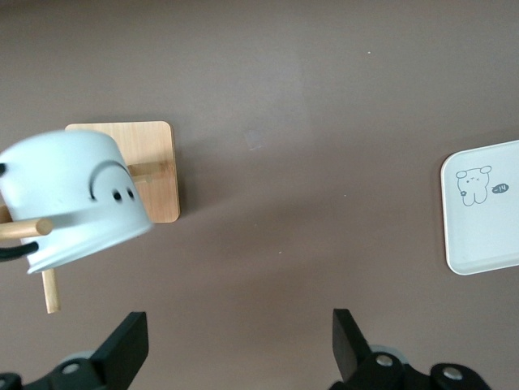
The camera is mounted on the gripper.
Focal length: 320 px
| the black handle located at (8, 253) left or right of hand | Left |
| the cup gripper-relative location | Left by 13 centimetres, up by 7 centimetres and forward by 6 centimetres |
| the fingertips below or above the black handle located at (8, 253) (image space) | Below |
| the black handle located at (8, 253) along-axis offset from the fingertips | 4 centimetres |
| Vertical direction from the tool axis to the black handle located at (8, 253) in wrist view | Up |
